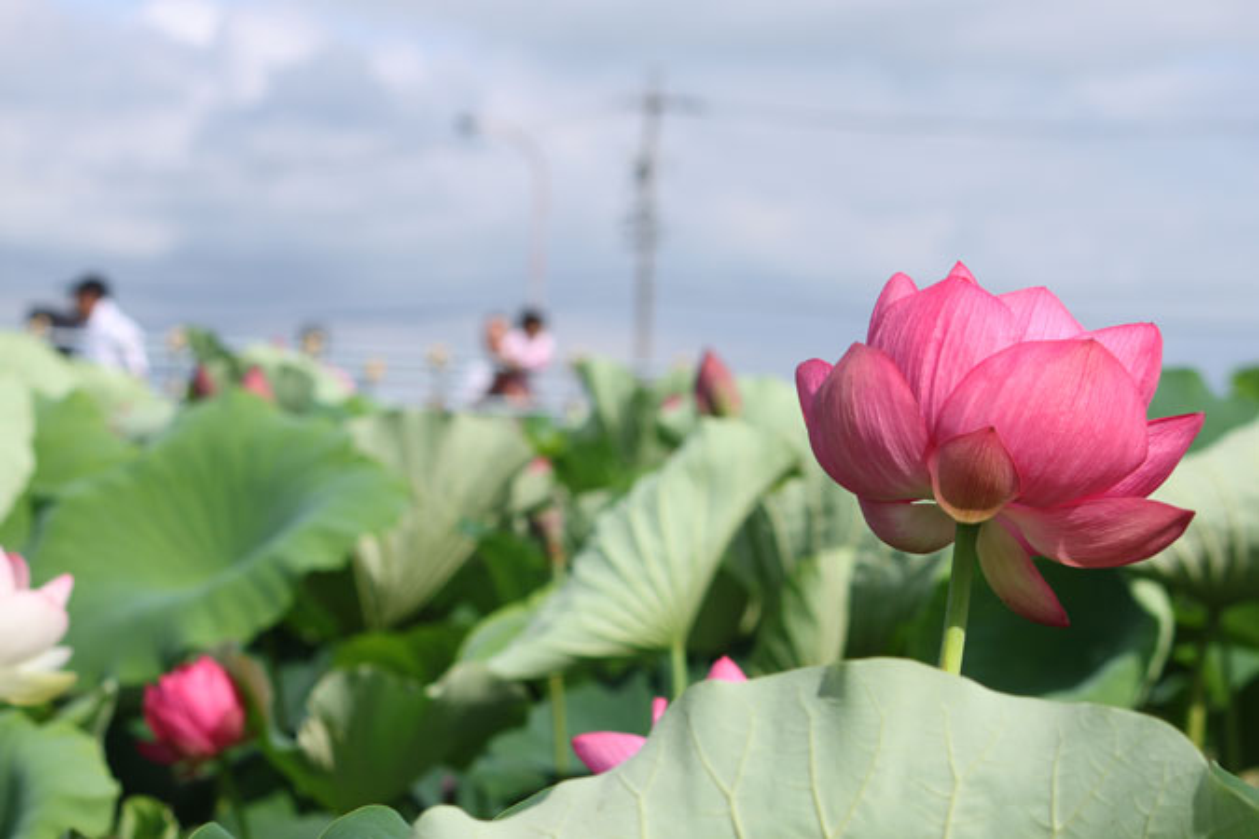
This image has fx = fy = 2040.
What distance is the flower stem at (x=959, y=599) from the camera at, in centimetres? Round it.
106cm
What's the real length of the pink lotus flower at (x=998, y=431), longest dimension, in centimetres? Round it.
22cm
Which object has the greater depth, the pink lotus flower at (x=998, y=431) or the large lotus leaf in foreground at (x=207, y=532)?
the large lotus leaf in foreground
Quick check: how far is the large lotus leaf in foreground at (x=207, y=532) from the flower stem at (x=959, y=599), in centimetres? Round it.
139cm
